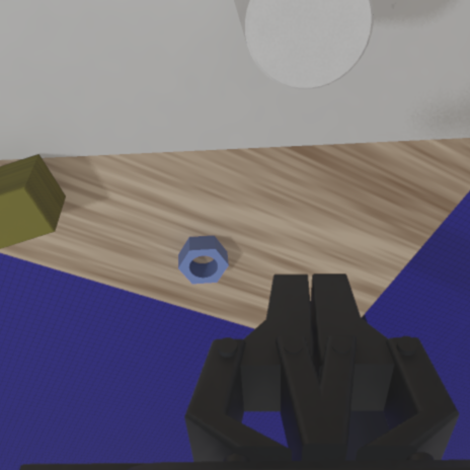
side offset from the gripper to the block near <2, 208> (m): 0.136 to the left
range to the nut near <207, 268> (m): 0.333
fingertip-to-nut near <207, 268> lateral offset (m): 0.049 to the left
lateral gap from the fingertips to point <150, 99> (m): 0.069 to the left
